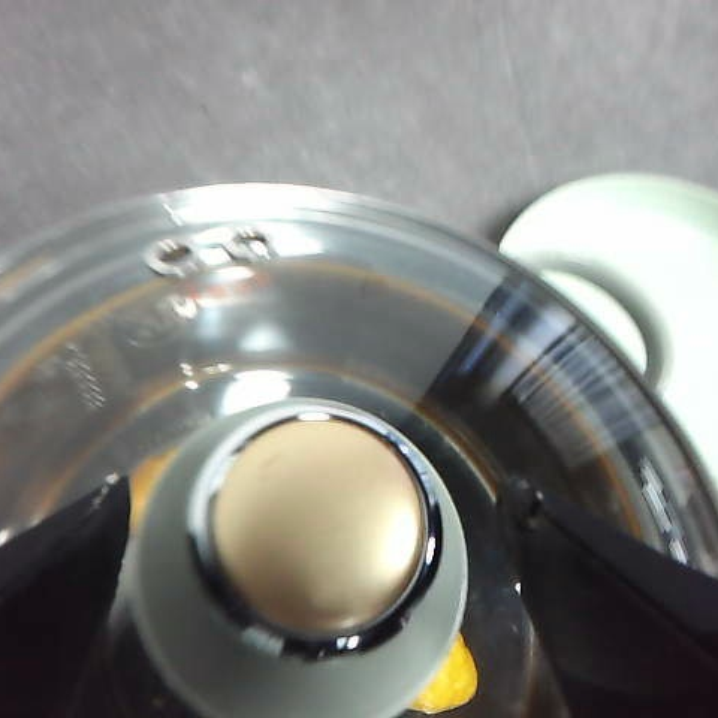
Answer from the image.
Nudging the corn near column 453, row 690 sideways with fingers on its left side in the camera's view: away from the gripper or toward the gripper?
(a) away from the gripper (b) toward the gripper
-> a
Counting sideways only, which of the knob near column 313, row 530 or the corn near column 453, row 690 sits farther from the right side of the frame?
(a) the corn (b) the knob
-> b
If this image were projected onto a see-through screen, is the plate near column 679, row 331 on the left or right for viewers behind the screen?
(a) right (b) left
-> b
